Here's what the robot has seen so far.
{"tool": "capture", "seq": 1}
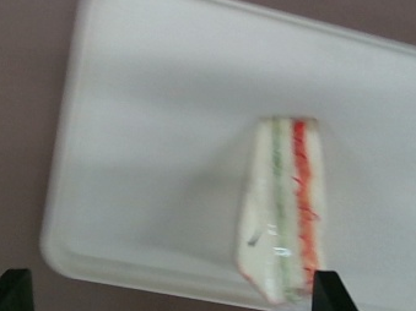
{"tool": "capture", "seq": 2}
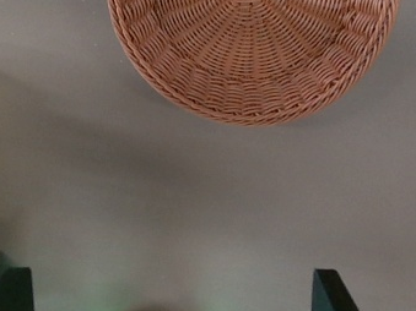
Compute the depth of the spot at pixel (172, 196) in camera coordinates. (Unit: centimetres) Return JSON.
{"estimate_cm": 65.6}
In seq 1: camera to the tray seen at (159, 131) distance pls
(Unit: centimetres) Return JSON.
{"estimate_cm": 39.2}
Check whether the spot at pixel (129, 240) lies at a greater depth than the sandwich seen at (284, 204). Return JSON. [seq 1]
{"estimate": true}
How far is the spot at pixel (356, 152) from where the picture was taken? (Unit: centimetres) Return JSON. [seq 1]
{"estimate_cm": 40.7}
